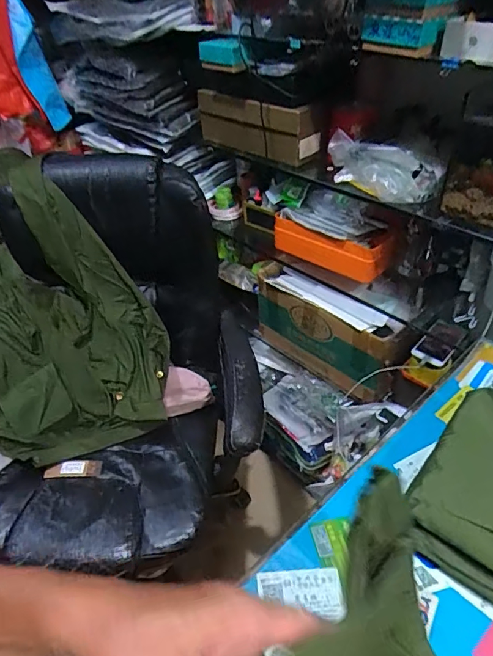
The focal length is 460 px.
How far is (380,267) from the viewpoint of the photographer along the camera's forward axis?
3.686 feet

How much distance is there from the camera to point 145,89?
46.74 inches

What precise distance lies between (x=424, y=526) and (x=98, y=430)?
87.1cm

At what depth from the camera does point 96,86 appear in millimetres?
1359

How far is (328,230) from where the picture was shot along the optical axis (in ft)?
3.697

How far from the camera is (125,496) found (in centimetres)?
102.0

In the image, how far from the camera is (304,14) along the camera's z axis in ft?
3.164

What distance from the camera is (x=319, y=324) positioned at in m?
1.189

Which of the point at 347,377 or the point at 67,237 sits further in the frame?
the point at 347,377

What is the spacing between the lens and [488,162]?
0.763m

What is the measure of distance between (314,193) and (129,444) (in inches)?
30.29

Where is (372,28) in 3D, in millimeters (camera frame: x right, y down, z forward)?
(202, -480, 738)

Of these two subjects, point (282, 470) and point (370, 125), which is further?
point (282, 470)

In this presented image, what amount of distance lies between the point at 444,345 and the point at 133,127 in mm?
1026

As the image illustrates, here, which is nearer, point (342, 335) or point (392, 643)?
point (392, 643)

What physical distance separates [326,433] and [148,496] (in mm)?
564

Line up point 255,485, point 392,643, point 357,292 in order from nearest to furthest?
point 392,643 → point 357,292 → point 255,485

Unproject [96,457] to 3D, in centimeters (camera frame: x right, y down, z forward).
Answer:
(-36.3, 31.3, 111.7)

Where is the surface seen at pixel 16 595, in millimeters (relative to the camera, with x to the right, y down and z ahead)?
(-131, 152, 262)

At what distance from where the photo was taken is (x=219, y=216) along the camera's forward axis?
1367 mm

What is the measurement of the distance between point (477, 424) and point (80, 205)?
0.960 metres

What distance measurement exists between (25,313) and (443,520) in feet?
3.311

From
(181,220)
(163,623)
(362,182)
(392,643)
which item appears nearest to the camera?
(163,623)
